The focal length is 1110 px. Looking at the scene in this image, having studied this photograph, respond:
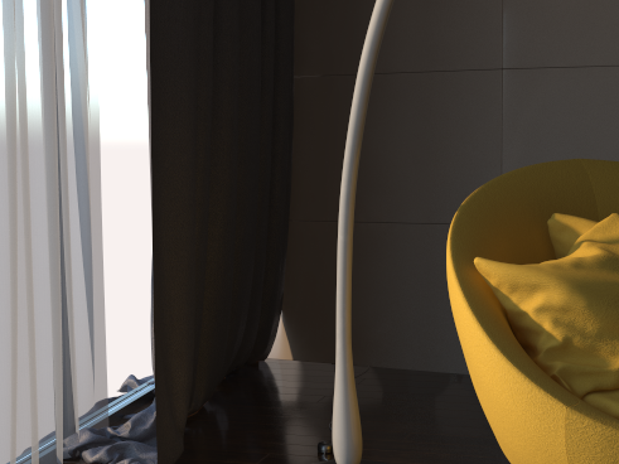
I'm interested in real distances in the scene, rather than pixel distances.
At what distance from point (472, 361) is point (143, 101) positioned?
2288 mm

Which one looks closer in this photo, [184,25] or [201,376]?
[184,25]

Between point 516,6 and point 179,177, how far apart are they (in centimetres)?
197

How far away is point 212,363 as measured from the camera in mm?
4375

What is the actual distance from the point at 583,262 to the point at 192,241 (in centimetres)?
137

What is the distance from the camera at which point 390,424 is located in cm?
419

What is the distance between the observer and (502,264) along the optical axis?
2.93 metres

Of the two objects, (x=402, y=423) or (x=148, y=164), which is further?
(x=148, y=164)

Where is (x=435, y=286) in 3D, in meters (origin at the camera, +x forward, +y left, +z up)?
(5.14, -0.59, -0.26)

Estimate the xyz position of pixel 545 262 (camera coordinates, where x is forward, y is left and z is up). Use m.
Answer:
(3.04, -0.65, -0.09)

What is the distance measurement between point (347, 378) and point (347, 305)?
8.7 inches

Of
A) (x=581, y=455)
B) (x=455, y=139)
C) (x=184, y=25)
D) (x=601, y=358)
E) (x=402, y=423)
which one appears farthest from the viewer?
(x=455, y=139)

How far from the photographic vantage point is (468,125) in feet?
16.4

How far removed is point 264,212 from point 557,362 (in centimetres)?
231

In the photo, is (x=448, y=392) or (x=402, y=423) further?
(x=448, y=392)

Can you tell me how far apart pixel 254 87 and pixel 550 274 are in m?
2.04

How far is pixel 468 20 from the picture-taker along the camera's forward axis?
16.3ft

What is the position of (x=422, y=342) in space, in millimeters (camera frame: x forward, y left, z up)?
(5185, -535, -519)

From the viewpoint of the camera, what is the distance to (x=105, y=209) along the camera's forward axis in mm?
4254

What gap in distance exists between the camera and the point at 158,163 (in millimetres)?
3609

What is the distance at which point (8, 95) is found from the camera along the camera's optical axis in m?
3.29

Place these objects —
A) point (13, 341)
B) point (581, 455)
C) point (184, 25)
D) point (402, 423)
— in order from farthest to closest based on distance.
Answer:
point (402, 423) > point (184, 25) > point (13, 341) > point (581, 455)

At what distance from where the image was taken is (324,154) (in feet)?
17.6
